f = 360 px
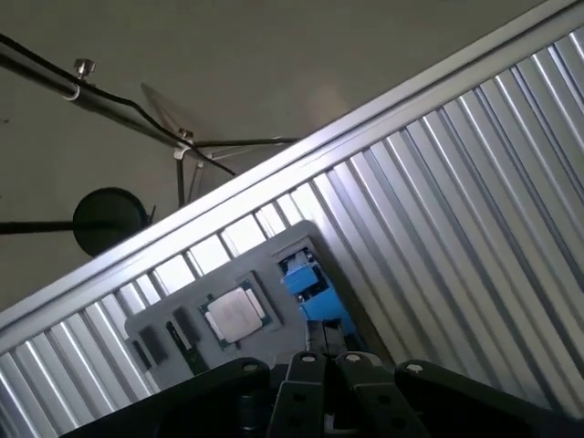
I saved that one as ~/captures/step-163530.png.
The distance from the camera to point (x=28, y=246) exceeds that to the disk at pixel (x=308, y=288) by 99cm.
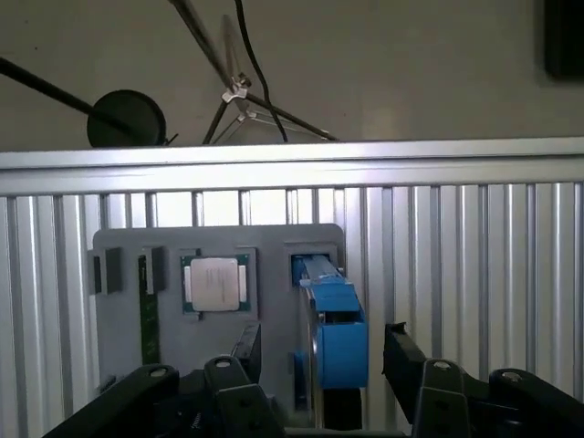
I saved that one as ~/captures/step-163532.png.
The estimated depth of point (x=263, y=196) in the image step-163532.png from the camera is 30cm.
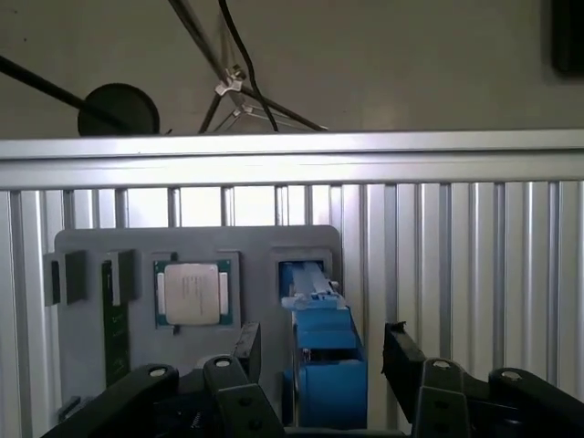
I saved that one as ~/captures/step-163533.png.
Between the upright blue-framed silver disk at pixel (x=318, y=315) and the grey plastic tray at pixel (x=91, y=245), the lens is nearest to the upright blue-framed silver disk.
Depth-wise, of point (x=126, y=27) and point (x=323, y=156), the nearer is point (x=323, y=156).
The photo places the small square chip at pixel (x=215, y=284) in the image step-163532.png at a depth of 28cm.
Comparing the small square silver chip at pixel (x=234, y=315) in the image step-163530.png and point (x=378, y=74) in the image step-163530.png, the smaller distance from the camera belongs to the small square silver chip at pixel (x=234, y=315) in the image step-163530.png.
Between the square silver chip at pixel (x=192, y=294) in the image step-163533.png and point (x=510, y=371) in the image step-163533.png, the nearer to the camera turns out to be point (x=510, y=371) in the image step-163533.png.
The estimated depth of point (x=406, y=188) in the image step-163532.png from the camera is 30cm.
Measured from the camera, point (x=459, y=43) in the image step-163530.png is 114cm away.
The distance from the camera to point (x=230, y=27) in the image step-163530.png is 116cm.
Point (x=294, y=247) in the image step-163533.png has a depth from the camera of 25cm.
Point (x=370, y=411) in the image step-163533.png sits 27cm from the camera.
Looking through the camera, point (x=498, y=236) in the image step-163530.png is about 34cm away.
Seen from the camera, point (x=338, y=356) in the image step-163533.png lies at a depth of 12cm.
